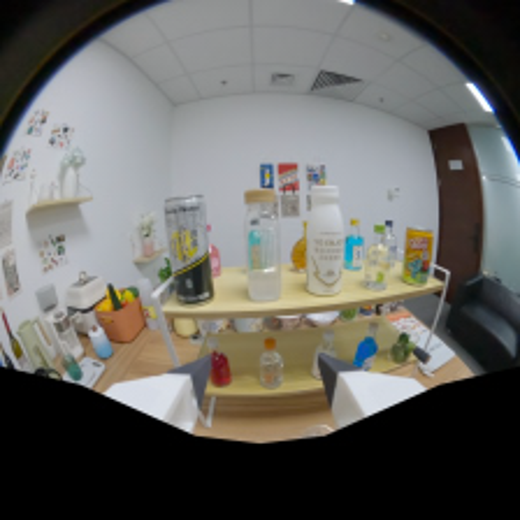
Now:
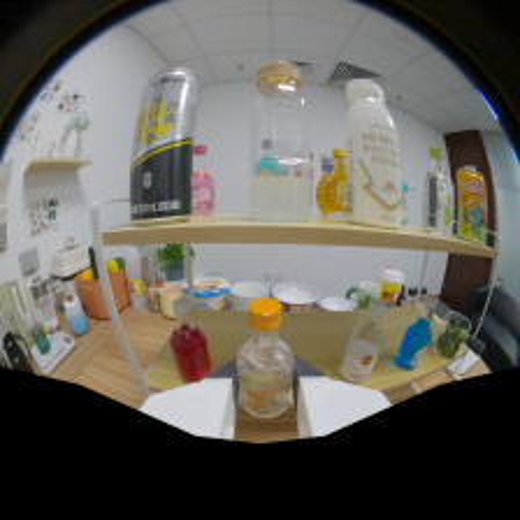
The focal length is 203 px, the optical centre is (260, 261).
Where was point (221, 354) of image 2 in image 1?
[235, 365]
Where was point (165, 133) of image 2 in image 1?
[194, 255]
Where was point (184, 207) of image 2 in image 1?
[211, 293]
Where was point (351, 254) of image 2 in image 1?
hidden
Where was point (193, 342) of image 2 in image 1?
[221, 361]
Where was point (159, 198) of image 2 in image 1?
[197, 293]
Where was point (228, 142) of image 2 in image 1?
[216, 159]
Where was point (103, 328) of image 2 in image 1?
[126, 350]
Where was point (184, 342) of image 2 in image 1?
[215, 362]
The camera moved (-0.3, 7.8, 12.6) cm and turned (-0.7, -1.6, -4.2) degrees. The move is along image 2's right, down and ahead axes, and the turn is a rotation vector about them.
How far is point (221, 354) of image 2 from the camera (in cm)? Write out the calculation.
Match in image 1: (235, 365)
Lens distortion: too large to triangulate
Depth ≈ 24.2 cm
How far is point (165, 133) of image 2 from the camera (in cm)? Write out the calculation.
Match in image 1: (194, 255)
Lens distortion: too large to triangulate
Depth ≈ 11.5 cm
